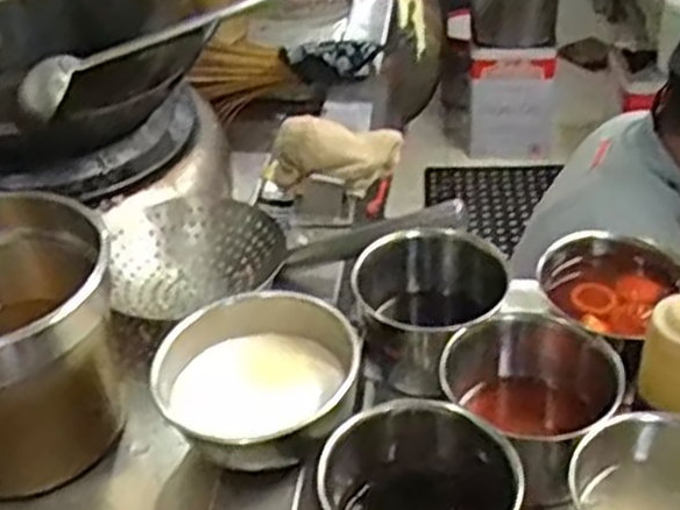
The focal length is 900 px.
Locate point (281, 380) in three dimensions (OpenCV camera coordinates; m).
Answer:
(-0.055, 0.117, 0.840)

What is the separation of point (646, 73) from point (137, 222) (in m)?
1.53

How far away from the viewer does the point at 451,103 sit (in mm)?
2365

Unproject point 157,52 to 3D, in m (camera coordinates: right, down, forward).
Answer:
(-0.221, -0.246, 1.095)

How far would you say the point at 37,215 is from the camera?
82.7 cm

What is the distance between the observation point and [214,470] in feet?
2.60

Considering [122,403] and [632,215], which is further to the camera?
[632,215]

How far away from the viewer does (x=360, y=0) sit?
1.46m

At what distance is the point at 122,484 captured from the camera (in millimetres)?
942

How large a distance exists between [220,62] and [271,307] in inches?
23.32

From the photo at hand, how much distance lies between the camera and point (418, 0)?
68.54 inches

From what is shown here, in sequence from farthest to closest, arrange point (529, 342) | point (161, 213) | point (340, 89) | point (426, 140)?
point (426, 140) > point (340, 89) > point (161, 213) > point (529, 342)

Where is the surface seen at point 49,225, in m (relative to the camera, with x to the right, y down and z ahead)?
(-0.268, -0.027, 0.830)

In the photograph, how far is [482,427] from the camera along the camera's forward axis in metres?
0.74

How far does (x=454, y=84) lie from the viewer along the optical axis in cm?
226.3

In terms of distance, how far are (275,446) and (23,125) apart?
0.59m

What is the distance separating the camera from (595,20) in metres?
2.37

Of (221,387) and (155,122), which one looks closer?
(221,387)

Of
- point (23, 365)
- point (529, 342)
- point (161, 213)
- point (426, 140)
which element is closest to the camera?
point (23, 365)

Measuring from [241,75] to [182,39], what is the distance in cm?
25.8

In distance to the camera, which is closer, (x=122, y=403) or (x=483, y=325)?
(x=483, y=325)

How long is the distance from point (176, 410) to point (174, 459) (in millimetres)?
144

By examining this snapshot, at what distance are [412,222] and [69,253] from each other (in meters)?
0.36
